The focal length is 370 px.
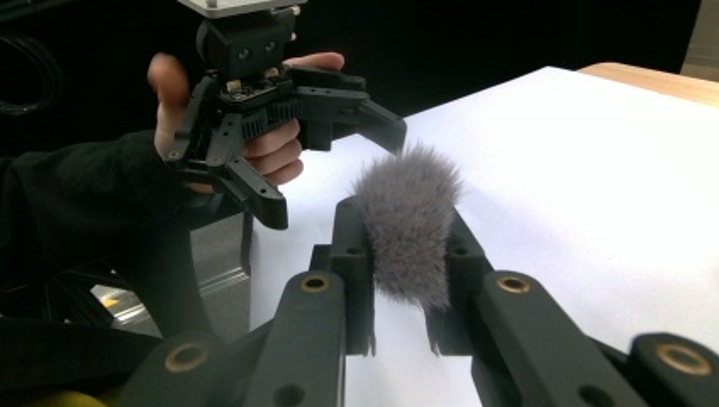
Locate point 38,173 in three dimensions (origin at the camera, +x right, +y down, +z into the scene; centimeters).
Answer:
(-27.4, -2.4, 31.2)

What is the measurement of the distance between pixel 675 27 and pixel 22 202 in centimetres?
151.9

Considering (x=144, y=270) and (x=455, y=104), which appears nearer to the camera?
(x=144, y=270)

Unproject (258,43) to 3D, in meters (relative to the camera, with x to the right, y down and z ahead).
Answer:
(-0.061, -0.097, 0.224)

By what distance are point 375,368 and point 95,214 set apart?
0.899 feet

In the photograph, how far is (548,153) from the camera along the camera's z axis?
1.275ft

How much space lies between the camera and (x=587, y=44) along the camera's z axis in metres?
1.093

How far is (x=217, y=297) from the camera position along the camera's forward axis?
4.036ft

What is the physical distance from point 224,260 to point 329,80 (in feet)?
4.130

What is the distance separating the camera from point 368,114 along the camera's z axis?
0.800ft

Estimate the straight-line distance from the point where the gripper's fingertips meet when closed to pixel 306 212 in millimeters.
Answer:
310

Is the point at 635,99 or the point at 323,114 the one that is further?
the point at 635,99

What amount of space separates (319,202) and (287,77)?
19.8cm

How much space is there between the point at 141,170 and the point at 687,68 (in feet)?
6.356

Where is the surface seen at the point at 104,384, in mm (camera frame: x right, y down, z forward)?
(-229, 164, 329)

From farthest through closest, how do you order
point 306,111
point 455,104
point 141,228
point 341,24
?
point 341,24 → point 455,104 → point 141,228 → point 306,111

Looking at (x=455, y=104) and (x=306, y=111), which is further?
(x=455, y=104)

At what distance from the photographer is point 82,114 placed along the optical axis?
86.5 cm

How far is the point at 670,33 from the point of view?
1.078 meters

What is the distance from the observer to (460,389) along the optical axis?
21.3 centimetres

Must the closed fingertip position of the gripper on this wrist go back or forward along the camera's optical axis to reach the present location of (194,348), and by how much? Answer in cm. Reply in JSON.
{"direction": "back", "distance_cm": 5.8}

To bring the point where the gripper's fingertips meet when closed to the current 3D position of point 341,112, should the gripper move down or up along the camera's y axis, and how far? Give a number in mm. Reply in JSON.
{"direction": "up", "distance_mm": 67}

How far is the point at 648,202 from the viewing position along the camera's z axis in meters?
0.294

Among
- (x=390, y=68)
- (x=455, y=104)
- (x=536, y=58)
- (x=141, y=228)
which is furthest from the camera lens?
(x=536, y=58)

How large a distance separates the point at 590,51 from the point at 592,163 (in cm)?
98.3

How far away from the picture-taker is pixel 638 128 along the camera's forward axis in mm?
384

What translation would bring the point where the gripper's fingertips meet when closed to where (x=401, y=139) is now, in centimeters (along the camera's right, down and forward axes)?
(1.8, -4.7, 12.7)
